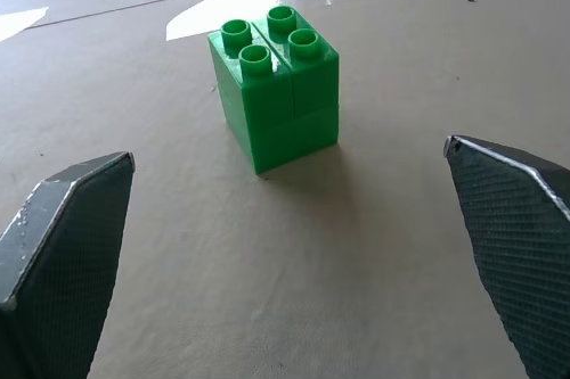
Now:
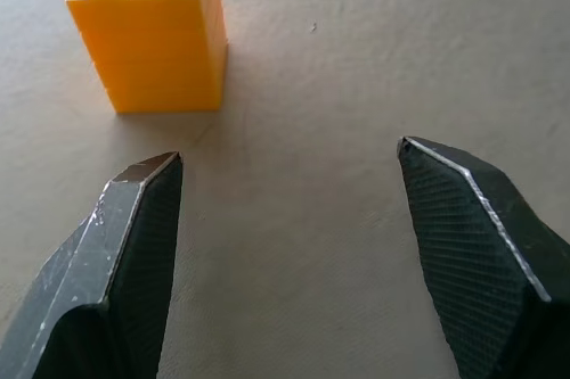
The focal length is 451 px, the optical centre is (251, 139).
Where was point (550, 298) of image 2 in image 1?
on the gripper
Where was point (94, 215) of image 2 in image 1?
on the gripper
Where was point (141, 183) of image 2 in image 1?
on the gripper
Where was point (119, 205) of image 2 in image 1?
on the gripper
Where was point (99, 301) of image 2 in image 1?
on the gripper
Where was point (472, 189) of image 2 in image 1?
on the gripper
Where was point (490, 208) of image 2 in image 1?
on the gripper
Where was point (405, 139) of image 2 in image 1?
on the gripper
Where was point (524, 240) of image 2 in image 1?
on the gripper
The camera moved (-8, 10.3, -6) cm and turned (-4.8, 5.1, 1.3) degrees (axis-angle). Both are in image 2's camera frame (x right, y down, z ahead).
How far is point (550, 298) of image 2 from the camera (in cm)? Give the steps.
In image 1: it moves with the camera, so can't triangulate
Depth by eye ≈ 5.6 cm
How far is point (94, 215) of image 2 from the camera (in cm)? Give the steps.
In image 1: it moves with the camera, so can't triangulate
Depth by eye ≈ 7.0 cm
